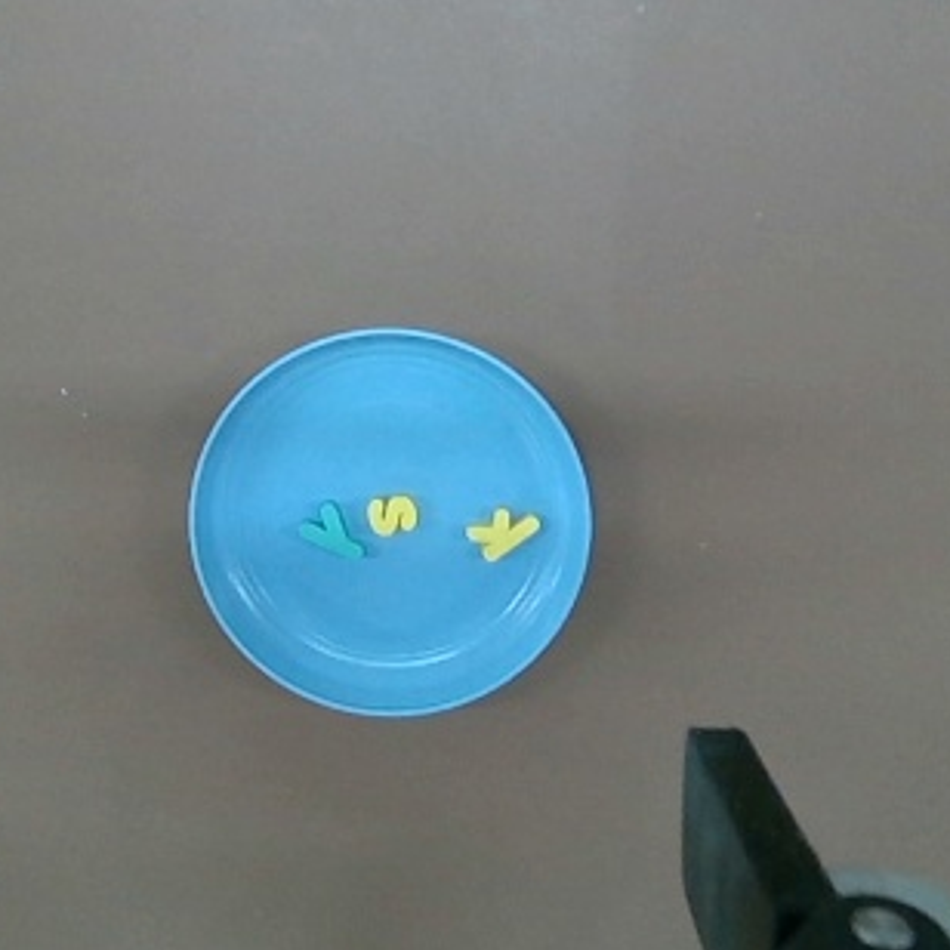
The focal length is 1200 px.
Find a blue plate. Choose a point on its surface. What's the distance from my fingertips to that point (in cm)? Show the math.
Where the fingertips would meet: pixel (335, 755), depth ~ 16.4 cm
Blue plate: pixel (362, 621), depth ~ 61.4 cm
Forward = object depth - fingertip depth = 61.4 - 16.4 = 45.0 cm
Right of the fingertips ~ -1.4 cm
Down from the fingertips ~ 10.1 cm
Distance = sqrt(forward**2 + right**2 + down**2) = sqrt(45.0**2 + (-1.4)**2 + 10.1**2) = 46.1 cm
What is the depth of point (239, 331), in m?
0.603
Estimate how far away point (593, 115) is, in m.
0.585
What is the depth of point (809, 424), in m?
0.602
